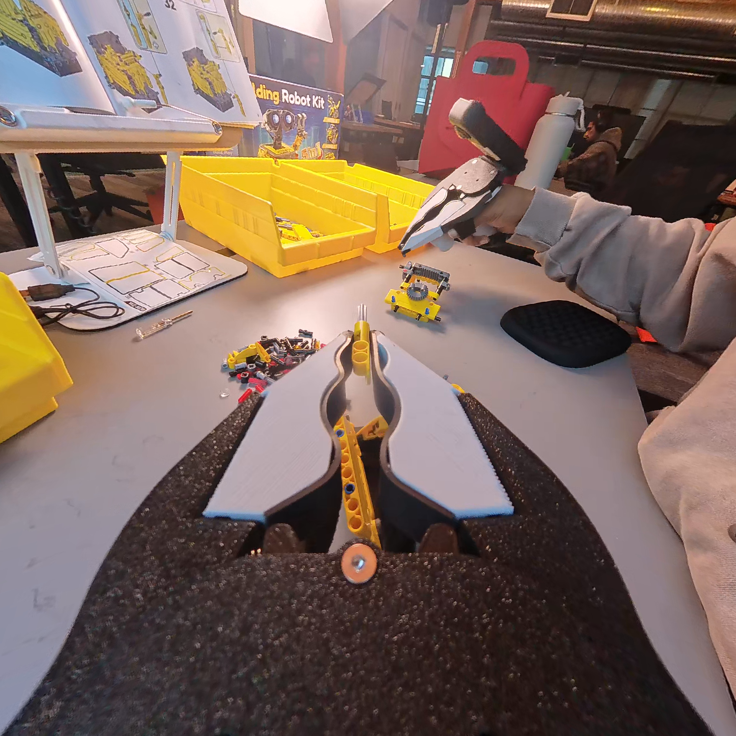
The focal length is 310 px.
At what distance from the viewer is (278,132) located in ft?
2.017

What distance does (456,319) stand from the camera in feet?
1.427

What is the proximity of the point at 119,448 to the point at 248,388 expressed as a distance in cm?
9.8

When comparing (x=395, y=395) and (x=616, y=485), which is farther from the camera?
(x=616, y=485)

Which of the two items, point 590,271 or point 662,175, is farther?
point 662,175

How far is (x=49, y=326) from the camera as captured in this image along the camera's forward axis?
29.9 cm

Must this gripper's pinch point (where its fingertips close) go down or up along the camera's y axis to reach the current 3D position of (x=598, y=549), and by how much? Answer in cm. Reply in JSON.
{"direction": "down", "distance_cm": 4.9}

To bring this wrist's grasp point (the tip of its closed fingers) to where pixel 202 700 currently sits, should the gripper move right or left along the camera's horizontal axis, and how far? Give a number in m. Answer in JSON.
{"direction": "left", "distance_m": 0.021}

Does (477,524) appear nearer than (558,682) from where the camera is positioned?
No

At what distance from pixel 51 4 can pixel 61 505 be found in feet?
1.194

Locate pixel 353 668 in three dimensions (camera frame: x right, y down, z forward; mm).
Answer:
(-2, 40, 41)

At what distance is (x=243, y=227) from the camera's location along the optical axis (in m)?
0.440

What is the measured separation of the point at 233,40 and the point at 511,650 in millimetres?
567

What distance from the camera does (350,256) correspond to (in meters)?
0.544

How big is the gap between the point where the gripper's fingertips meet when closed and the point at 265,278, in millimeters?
348

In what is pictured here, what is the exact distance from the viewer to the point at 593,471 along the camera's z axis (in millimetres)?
264

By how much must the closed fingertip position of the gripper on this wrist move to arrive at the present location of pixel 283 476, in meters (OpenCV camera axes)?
(-0.019, 0.039, -0.082)

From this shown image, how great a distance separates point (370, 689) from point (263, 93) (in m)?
0.776

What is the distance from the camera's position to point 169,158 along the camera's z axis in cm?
36.8

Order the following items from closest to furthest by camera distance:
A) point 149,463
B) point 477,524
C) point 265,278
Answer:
1. point 477,524
2. point 149,463
3. point 265,278

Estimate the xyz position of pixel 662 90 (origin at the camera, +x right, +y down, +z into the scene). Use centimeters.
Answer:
(456.3, -430.2, 478.3)

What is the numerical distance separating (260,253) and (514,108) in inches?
35.05

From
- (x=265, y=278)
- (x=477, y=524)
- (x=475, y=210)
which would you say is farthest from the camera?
(x=265, y=278)

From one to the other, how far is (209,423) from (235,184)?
54.0 cm

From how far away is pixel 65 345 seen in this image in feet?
0.931

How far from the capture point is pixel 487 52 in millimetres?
829

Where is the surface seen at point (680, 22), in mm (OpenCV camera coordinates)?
(4316, -4770, 4258)
